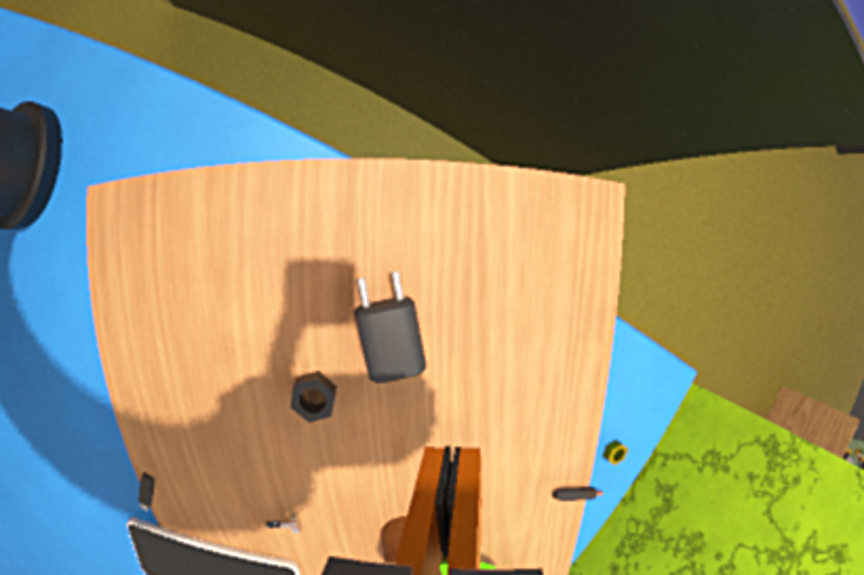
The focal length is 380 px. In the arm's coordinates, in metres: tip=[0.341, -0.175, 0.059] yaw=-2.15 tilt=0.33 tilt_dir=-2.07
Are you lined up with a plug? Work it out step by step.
Plug: at (390, 335)
Where the gripper would land: (406, 351)
Error right in the picture ≈ -0.007 m
Error up in the picture ≈ 0.009 m
Picture right, in the arm's axes = (cos(yaw), sin(yaw)) = (cos(-2.15), sin(-2.15)) = (-0.547, -0.837)
Picture up, in the arm's axes = (-sin(yaw), cos(yaw)) = (0.837, -0.547)
Move = error right × picture right + error up × picture up = -0.007 × (-0.547, -0.837) + 0.009 × (0.837, -0.547) = (0.011, 0.001) m
Target = tip + move = (0.341, -0.175) + (0.011, 0.001) = (0.352, -0.174) m
Distance to move = √(0.011² + 0.001²) = 0.011 m
Lined up (within 0.02 m)? 0.011 < 0.02, so yes
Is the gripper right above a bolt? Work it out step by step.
Bolt: at (283, 523)
Where the gripper would land: (406, 351)
Error right in the picture ≈ -0.102 m
Error up in the picture ≈ -0.128 m
Picture right, in the arm's axes = (cos(yaw), sin(yaw)) = (cos(-2.15), sin(-2.15)) = (-0.547, -0.837)
Picture up, in the arm's axes = (-sin(yaw), cos(yaw)) = (0.837, -0.547)
Move = error right × picture right + error up × picture up = -0.102 × (-0.547, -0.837) + (-0.128) × (0.837, -0.547) = (-0.051, 0.155) m
Target = tip + move = (0.341, -0.175) + (-0.051, 0.155) = (0.290, -0.020) m
Distance to move = √((-0.051)² + 0.155²) = 0.163 m
Lined up (within 0.02 m)? 0.163 ≥ 0.02, so no
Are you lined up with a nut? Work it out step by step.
Nut: at (310, 407)
Where the gripper would land: (406, 351)
Error right in the picture ≈ -0.061 m
Error up in the picture ≈ -0.037 m
Picture right, in the arm's axes = (cos(yaw), sin(yaw)) = (cos(-2.15), sin(-2.15)) = (-0.547, -0.837)
Picture up, in the arm's axes = (-sin(yaw), cos(yaw)) = (0.837, -0.547)
Move = error right × picture right + error up × picture up = -0.061 × (-0.547, -0.837) + (-0.037) × (0.837, -0.547) = (0.002, 0.071) m
Target = tip + move = (0.341, -0.175) + (0.002, 0.071) = (0.343, -0.104) m
Distance to move = √(0.002² + 0.071²) = 0.071 m
Lined up (within 0.02 m)? 0.071 ≥ 0.02, so no
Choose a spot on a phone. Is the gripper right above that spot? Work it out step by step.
Phone: at (216, 567)
Where the gripper would land: (406, 351)
Error right in the picture ≈ -0.182 m
Error up in the picture ≈ -0.180 m
Picture right, in the arm's axes = (cos(yaw), sin(yaw)) = (cos(-2.15), sin(-2.15)) = (-0.547, -0.837)
Picture up, in the arm's axes = (-sin(yaw), cos(yaw)) = (0.837, -0.547)
Move = error right × picture right + error up × picture up = -0.182 × (-0.547, -0.837) + (-0.180) × (0.837, -0.547) = (-0.051, 0.251) m
Target = tip + move = (0.341, -0.175) + (-0.051, 0.251) = (0.290, 0.076) m
Distance to move = √((-0.051)² + 0.251²) = 0.256 m
Lined up (within 0.02 m)? 0.256 ≥ 0.02, so no
